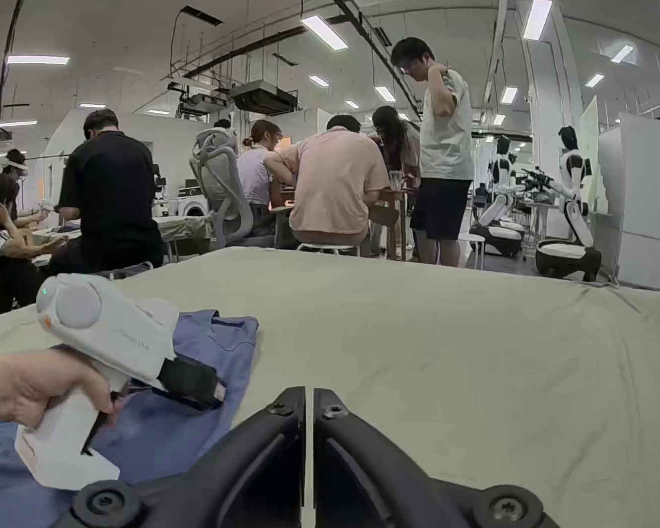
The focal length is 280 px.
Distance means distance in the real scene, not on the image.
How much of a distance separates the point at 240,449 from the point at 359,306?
54.3 cm

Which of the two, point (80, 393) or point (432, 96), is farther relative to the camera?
point (432, 96)

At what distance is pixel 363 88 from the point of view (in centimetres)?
673.4

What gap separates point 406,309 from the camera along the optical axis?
0.578 metres

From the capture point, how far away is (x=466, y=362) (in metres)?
0.378

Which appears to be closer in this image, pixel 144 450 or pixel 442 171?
pixel 144 450

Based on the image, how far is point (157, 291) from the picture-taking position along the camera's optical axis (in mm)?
674

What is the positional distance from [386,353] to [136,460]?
0.358 metres

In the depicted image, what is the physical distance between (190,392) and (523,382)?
0.417 metres

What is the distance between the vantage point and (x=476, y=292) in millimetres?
679

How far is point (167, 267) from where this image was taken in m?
0.939

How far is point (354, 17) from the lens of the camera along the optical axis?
329.3 centimetres

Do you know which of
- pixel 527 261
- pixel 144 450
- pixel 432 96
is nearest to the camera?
pixel 144 450

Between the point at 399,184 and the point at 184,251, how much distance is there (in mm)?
1723

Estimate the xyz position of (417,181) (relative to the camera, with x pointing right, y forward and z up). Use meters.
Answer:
(0.615, 1.862, 0.571)

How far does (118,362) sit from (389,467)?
215 mm

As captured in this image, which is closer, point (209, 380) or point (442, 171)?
point (209, 380)

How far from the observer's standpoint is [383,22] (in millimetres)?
4800

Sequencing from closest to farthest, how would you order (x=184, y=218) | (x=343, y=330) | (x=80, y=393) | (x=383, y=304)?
(x=80, y=393) < (x=343, y=330) < (x=383, y=304) < (x=184, y=218)

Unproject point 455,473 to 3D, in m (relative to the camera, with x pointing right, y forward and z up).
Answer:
(0.118, 0.198, -0.191)

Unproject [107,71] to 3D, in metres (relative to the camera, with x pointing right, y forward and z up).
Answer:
(-5.461, 4.445, 4.846)

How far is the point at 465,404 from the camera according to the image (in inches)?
11.47

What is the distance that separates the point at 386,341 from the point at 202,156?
1565 mm
